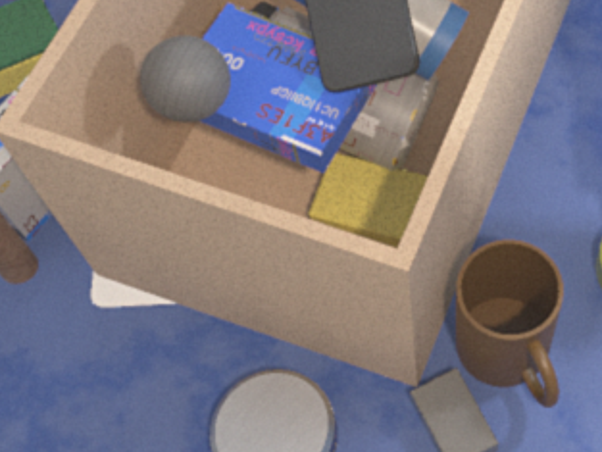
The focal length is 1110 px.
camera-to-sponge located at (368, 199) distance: 86 cm
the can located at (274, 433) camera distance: 79 cm
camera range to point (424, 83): 82 cm
